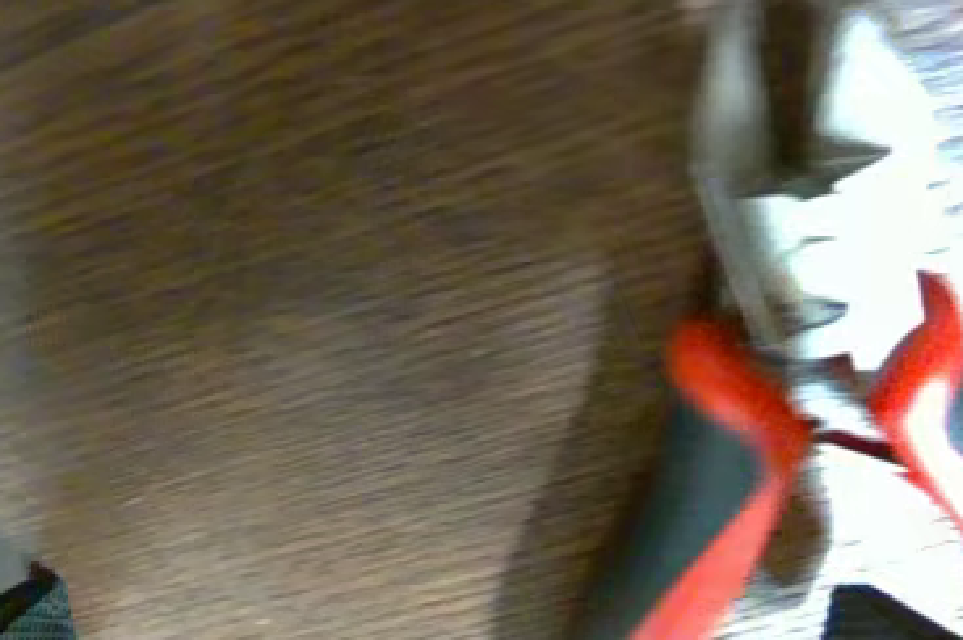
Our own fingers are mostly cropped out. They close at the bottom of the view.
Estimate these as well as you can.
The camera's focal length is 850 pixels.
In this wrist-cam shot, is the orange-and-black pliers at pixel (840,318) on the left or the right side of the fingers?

Right.

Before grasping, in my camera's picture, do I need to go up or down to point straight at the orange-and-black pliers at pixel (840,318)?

Up.

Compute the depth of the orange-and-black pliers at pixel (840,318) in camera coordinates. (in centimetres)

6.9 centimetres.

